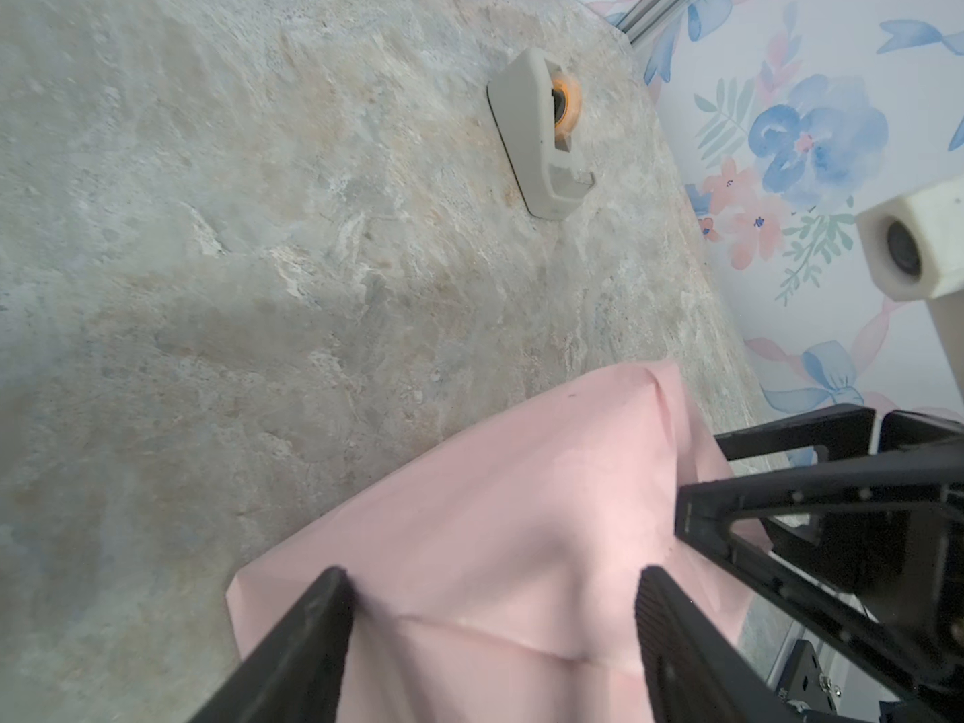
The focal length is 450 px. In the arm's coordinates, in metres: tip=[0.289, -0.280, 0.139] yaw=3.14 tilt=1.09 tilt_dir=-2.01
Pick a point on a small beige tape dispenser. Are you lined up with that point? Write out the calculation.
Small beige tape dispenser: at (528, 125)
Spot straight below the gripper: (293, 587)
Gap right in the picture ~ 0.114 m
Gap up in the picture ~ 0.299 m
Picture right, in the arm's axes = (cos(yaw), sin(yaw)) = (cos(3.14), sin(3.14)) = (-1.000, 0.002)
Picture up, in the arm's axes = (-sin(yaw), cos(yaw)) = (-0.002, -1.000)
Move = gap right * picture right + gap up * picture up = 0.114 * (-1.000, 0.002) + 0.299 * (-0.002, -1.000) = (-0.115, -0.299) m
New position = tip + move = (0.289, -0.280) + (-0.115, -0.299) = (0.174, -0.579) m
Length of the move = sqrt((-0.115)**2 + (-0.299)**2) = 0.320 m
Lined up (within 0.02 m)? 0.320 >= 0.02, so no
